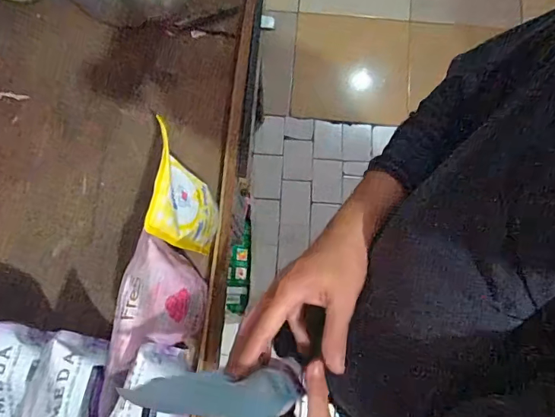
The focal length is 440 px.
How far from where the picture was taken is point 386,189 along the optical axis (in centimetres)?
39.1

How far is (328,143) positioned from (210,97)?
0.831 meters

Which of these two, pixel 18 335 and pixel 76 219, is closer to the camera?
pixel 18 335

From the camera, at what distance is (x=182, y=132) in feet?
2.122

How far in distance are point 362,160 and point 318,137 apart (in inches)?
6.48

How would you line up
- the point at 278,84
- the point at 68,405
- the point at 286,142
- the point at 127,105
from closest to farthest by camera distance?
the point at 68,405 → the point at 127,105 → the point at 286,142 → the point at 278,84

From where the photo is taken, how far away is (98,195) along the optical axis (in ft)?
2.045

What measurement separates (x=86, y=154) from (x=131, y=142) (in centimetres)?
6.6

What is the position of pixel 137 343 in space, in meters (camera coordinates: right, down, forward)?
(-0.135, 0.130, 0.426)

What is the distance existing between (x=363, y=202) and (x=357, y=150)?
3.580 feet

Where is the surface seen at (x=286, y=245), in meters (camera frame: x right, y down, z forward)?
(0.026, 0.109, 1.306)

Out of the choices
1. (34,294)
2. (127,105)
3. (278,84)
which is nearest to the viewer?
(34,294)

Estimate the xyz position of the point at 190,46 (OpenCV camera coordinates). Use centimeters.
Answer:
(-13.1, -24.2, 66.3)

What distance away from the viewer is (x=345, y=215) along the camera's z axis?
0.398m

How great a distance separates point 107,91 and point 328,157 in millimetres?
895

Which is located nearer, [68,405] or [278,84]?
[68,405]

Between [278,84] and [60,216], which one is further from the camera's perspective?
[278,84]

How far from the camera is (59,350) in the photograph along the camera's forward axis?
0.417 metres

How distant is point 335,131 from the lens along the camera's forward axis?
1453 millimetres

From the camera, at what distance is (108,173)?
63.1cm

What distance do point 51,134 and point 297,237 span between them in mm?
822

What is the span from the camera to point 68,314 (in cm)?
58.3

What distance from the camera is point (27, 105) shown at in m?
0.641
